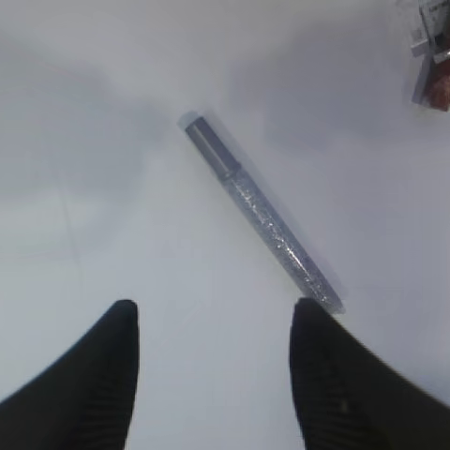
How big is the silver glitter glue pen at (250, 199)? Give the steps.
Actual size ≈ 12.8 cm
Opposite edges: (192, 121), (333, 312)
Apparent size = √((333 − 192)² + (312 − 121)²) = 237 px
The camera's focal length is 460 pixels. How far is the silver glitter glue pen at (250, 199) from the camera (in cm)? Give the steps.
Depth = focal length × actual size / apparent size = 460 × 12.8 / 237 = 24.8 cm
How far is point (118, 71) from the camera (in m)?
0.228
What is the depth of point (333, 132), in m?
0.246
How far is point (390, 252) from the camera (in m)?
0.262
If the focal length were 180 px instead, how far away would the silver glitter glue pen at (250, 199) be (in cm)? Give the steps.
Depth = focal length × actual size / apparent size = 180 × 12.8 / 237 = 9.7 cm
